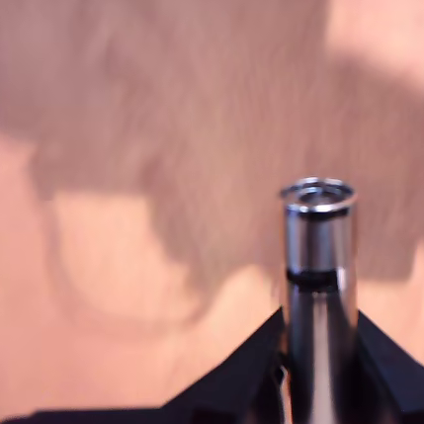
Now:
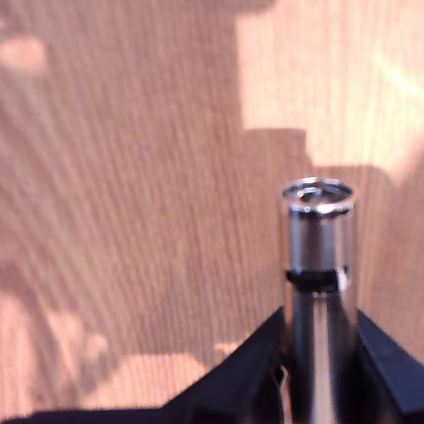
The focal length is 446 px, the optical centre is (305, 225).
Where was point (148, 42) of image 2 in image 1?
out of view
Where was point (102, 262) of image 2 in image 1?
[232, 160]
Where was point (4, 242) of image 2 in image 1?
[151, 139]
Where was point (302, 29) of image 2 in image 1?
out of view
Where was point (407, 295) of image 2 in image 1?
out of view
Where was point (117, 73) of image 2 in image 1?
out of view
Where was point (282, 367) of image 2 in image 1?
on the gripper
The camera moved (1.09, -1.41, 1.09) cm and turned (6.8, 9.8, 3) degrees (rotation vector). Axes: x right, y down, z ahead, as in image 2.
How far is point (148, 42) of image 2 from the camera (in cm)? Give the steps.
In image 1: out of view, so can't triangulate
Estimated depth ≈ 11.7 cm
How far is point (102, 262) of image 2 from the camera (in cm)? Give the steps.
In image 1: (232, 160)
Lens distortion: small
Corrected for the turn = (232, 160) rotated by (-6.8, -9.8, -3) degrees = (150, 218)
Shift in x = 150 - 102 = 48 px
Pixels from centre = 150 - 305 = -155 px
Depth = (focal length · move right - pixels from centre · move ahead) / shift = (446 · 1.09 - (-155) · 1.09) / 48 = (486.14 - (-168.95)) / 48 = 655.09 / 48 = 13.6 cm
